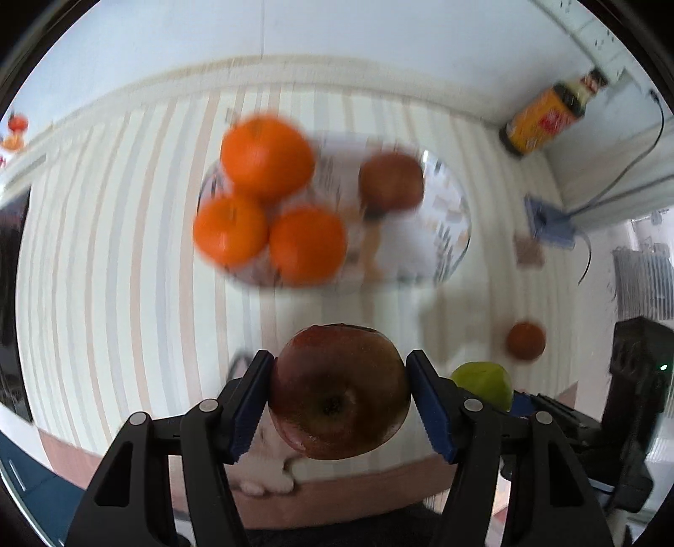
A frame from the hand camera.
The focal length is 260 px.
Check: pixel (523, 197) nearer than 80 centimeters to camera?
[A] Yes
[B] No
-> [A]
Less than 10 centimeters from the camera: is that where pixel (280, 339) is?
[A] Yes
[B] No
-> [B]
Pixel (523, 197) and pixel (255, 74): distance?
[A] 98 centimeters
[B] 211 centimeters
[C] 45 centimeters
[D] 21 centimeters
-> [C]
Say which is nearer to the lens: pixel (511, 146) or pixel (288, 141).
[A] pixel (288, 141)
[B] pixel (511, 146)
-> [A]
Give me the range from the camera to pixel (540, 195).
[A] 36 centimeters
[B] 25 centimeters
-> [A]
